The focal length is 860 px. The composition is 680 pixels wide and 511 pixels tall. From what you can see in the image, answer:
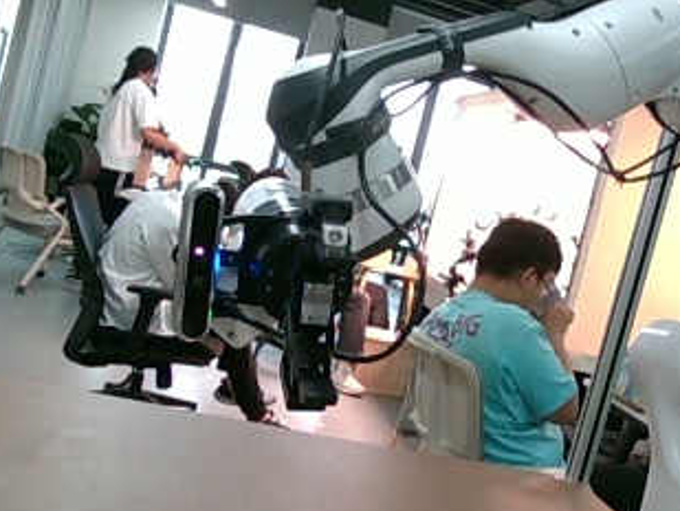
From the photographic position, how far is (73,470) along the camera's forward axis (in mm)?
1161

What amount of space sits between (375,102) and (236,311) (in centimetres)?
19.2

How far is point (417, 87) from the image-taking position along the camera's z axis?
2.316 feet

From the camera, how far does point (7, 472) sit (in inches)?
43.78

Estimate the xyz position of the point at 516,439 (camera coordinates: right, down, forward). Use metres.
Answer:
(0.415, 0.434, 1.968)

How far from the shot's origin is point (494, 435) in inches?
78.37

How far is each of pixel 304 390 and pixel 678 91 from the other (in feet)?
1.500

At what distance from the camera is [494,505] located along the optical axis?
4.502 feet

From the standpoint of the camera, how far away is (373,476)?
138.8 centimetres

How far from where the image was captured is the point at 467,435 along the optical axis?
198.6cm

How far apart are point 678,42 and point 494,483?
0.959 metres

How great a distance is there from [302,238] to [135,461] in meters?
0.729

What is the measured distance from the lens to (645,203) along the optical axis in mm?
1496

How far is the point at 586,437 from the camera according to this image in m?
1.581

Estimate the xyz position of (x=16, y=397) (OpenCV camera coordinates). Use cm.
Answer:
(-49.0, 21.9, 139.4)

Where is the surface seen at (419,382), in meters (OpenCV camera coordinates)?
(0.207, 0.326, 2.189)
